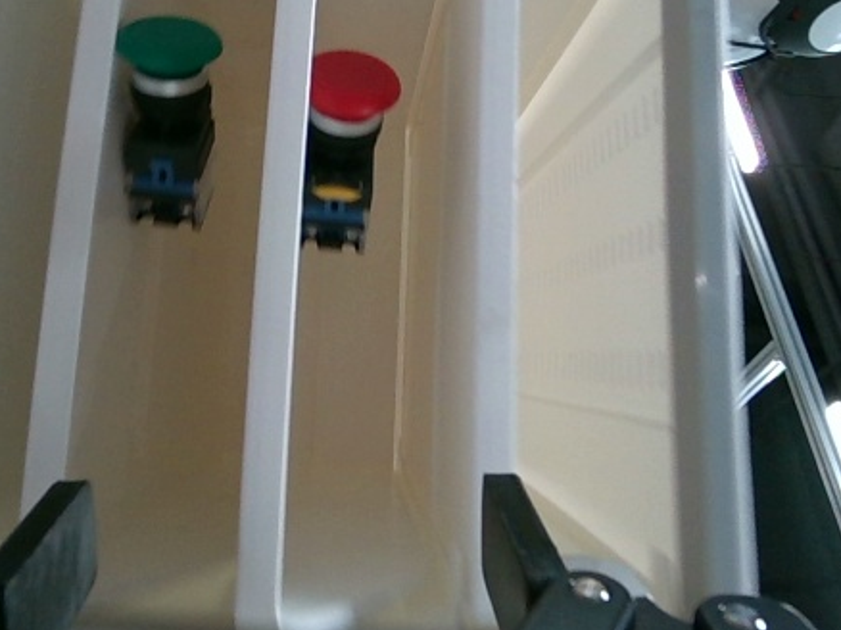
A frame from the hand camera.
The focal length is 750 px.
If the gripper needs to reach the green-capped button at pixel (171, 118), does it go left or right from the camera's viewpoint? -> left
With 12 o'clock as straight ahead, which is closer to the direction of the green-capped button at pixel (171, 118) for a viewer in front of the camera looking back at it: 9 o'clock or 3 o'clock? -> 3 o'clock
